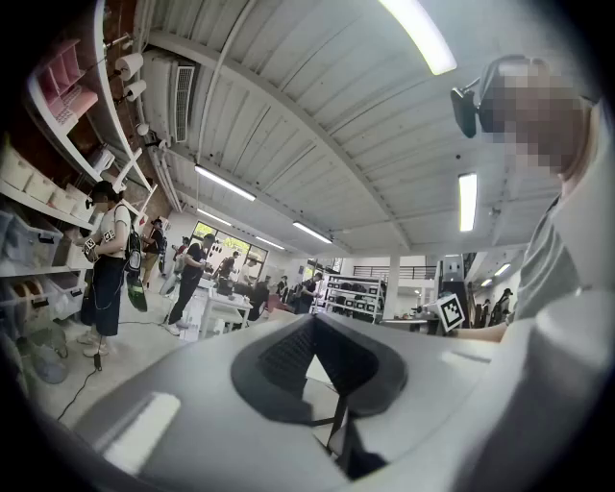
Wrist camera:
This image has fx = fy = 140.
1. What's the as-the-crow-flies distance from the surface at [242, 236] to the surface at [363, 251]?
roughly 13.9 ft
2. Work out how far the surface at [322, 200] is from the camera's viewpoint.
roughly 9.2 ft
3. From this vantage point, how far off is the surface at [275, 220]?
roughly 14.0 ft
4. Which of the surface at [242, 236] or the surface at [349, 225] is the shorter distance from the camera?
the surface at [349, 225]
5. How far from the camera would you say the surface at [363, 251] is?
roughly 14.7 ft
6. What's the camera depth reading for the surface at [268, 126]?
roughly 5.0 ft
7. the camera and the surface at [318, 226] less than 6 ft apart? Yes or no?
no
